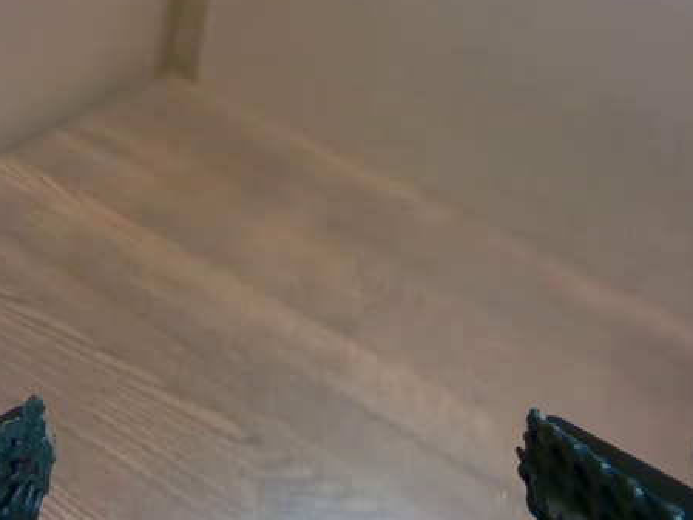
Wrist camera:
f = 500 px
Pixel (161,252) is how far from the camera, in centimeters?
~57.8 cm
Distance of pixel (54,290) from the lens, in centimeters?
~49.1 cm
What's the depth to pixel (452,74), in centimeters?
~75.1 cm
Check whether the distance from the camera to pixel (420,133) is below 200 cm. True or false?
true
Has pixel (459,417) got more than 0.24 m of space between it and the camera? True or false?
true
